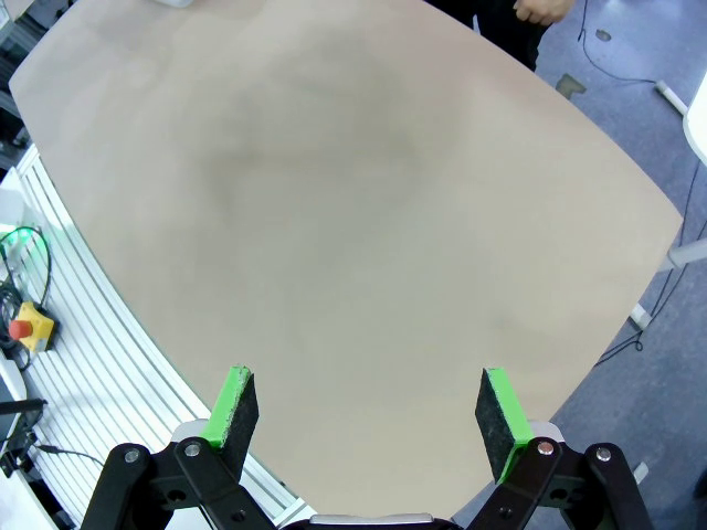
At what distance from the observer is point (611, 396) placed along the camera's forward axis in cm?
119.2

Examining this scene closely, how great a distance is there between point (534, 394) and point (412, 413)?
140 mm

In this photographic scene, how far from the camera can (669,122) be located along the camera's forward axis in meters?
1.29

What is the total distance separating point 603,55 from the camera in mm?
1372

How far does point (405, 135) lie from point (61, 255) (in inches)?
28.07

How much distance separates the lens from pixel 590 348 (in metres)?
0.41

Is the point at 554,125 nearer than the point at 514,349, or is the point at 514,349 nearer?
the point at 514,349

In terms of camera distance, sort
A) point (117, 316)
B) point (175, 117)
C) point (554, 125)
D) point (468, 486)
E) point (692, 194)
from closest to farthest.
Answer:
1. point (468, 486)
2. point (554, 125)
3. point (175, 117)
4. point (117, 316)
5. point (692, 194)

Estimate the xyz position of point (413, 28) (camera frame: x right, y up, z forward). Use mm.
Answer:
(82, 347, 487)

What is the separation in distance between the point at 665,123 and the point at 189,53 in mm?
1835

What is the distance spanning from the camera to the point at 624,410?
3.862 ft

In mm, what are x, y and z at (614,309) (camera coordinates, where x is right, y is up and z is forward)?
(311, -42, 410)

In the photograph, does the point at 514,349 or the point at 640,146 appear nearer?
the point at 514,349

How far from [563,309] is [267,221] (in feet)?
1.19

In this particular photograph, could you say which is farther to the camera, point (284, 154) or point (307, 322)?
point (284, 154)

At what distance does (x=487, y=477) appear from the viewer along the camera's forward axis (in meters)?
0.40

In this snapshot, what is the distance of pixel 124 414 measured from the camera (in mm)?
610

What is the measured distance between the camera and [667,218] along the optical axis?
1.362ft

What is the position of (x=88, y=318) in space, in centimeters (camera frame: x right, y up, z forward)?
(-50.8, -8.4, 64.3)

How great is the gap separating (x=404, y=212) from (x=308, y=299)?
148 mm

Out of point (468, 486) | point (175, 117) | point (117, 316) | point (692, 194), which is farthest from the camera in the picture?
point (692, 194)

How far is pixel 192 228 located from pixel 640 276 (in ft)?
1.87

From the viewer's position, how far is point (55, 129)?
1.779 ft
